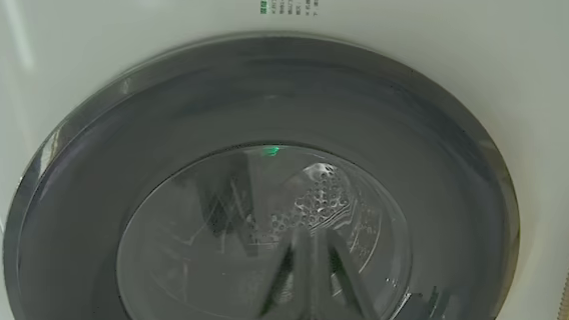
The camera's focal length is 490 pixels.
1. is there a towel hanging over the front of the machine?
no, there's no towel hanging there.
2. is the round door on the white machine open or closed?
it looks closed
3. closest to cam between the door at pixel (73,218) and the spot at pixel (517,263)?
the door at pixel (73,218)
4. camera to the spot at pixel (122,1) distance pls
approximately 35.3 cm
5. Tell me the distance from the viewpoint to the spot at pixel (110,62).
approximately 36.7 cm
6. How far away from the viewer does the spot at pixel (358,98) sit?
approximately 37.5 cm
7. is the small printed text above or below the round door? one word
above
